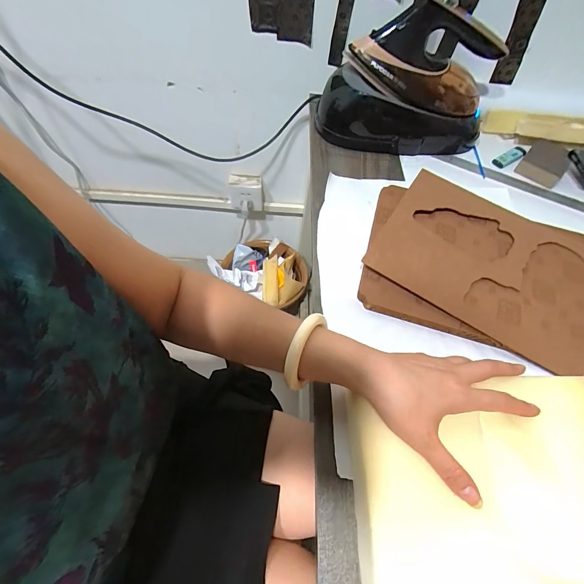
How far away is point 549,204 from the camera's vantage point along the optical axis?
22.02 inches

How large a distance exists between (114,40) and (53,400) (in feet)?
2.436

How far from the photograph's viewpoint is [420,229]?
462 millimetres

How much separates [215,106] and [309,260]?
525mm

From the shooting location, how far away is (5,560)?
17.0 centimetres

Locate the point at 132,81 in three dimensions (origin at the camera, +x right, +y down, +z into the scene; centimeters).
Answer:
(-33.8, -44.6, 69.0)

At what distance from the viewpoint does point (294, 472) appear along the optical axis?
0.391 metres

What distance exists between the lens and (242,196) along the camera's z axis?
0.854 m

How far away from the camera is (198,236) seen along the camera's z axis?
3.543ft

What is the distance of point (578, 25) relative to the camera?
0.602 meters

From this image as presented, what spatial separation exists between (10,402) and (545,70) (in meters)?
0.967

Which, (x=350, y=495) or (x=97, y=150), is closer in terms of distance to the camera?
(x=350, y=495)

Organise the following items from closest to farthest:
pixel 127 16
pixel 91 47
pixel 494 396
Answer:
1. pixel 494 396
2. pixel 127 16
3. pixel 91 47

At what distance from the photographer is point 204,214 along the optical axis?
3.368ft

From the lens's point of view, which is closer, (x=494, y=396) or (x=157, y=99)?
(x=494, y=396)

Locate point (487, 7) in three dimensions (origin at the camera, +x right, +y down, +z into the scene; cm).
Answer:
(33.6, -49.0, 56.1)

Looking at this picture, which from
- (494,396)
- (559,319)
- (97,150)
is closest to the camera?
(494,396)

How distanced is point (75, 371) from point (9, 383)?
0.033 metres

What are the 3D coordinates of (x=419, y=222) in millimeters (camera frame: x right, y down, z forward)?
(186, -102, 478)

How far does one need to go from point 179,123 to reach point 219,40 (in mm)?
223

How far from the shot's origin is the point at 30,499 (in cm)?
18.3

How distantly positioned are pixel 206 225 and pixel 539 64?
0.901m

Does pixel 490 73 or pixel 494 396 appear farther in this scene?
pixel 490 73
